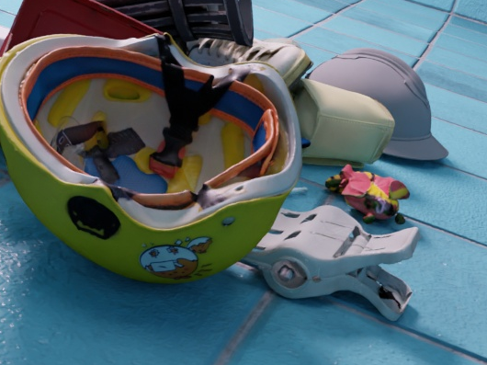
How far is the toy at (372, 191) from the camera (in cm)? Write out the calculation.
Opposite edges: (324, 184), (398, 206)
True size ≈ 8.3 cm
Size in pixels = √((398 - 324)² + (206 - 184)²) = 77 px
Focal length ≈ 840 px
Distance from the camera = focal length × true size / size in pixels = 840 × 8.3 / 77 = 90.5 cm
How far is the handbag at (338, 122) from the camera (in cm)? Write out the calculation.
Opposite edges: (298, 119), (394, 120)
True size ≈ 11.7 cm
Size in pixels = √((394 - 298)² + (120 - 119)²) = 96 px
Distance from the camera = focal length × true size / size in pixels = 840 × 11.7 / 96 = 102.4 cm
